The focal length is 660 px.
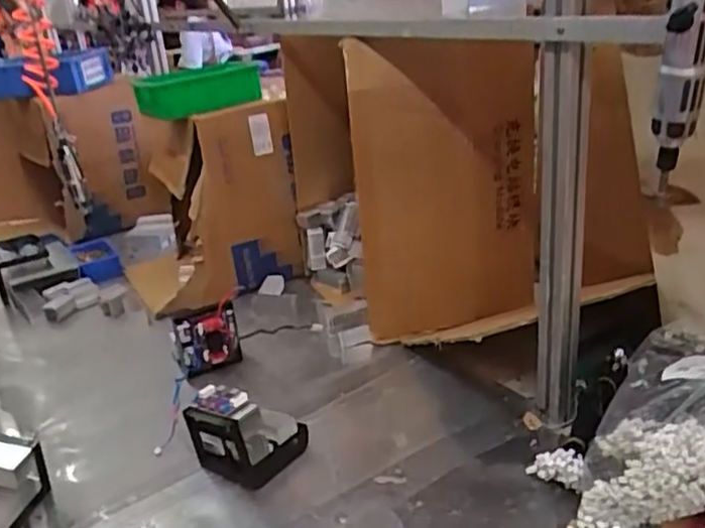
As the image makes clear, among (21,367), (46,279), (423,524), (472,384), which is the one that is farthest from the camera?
(46,279)

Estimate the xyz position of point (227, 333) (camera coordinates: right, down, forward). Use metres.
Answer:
(-0.210, 0.116, 1.119)

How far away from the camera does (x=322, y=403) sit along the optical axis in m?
1.052

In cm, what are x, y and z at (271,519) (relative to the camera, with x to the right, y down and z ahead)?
(-10.0, 31.8, 82.7)

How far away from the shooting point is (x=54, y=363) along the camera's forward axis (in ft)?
4.221

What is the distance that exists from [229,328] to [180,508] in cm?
33.1

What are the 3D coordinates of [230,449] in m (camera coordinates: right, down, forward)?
(-0.164, 0.250, 0.895)

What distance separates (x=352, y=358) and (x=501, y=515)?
44.1cm

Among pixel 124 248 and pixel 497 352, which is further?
pixel 124 248

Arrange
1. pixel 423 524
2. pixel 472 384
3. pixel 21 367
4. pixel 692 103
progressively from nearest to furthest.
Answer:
pixel 692 103 < pixel 423 524 < pixel 472 384 < pixel 21 367

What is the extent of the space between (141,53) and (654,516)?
1.662 metres

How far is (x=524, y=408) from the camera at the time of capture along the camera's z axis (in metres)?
0.966

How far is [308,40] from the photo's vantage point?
1148 mm

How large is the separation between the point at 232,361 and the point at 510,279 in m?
0.541

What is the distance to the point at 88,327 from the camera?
53.51 inches

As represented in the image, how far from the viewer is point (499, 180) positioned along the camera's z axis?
3.676ft

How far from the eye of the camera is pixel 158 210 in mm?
1821

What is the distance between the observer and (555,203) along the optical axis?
0.843m

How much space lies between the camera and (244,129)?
1264mm

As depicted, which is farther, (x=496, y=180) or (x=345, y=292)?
(x=345, y=292)

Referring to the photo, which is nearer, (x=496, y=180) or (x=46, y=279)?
(x=496, y=180)

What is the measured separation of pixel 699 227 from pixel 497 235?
0.396m

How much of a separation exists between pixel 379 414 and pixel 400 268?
0.444 metres
